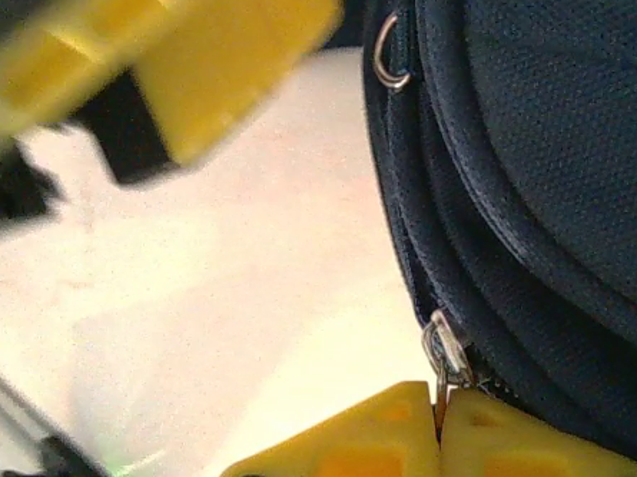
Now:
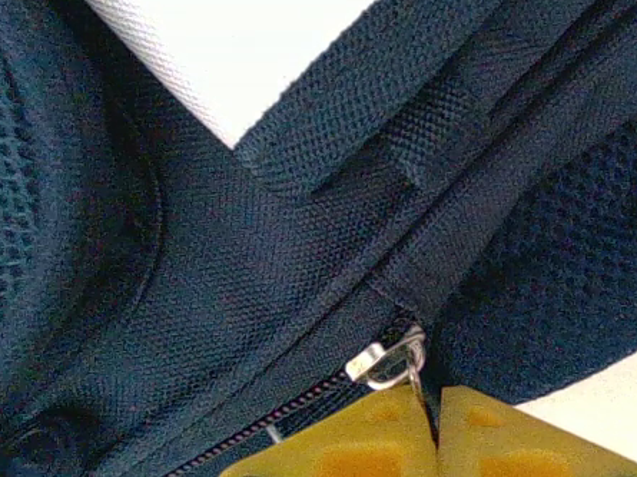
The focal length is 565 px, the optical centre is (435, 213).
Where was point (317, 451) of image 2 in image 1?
on the gripper
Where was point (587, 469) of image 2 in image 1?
on the gripper
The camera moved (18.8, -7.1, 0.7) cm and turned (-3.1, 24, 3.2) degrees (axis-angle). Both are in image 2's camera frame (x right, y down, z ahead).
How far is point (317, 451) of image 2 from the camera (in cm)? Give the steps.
In image 1: it moves with the camera, so can't triangulate
Depth ≈ 7.0 cm
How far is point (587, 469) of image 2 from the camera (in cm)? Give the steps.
In image 1: it moves with the camera, so can't triangulate
Depth ≈ 6.6 cm
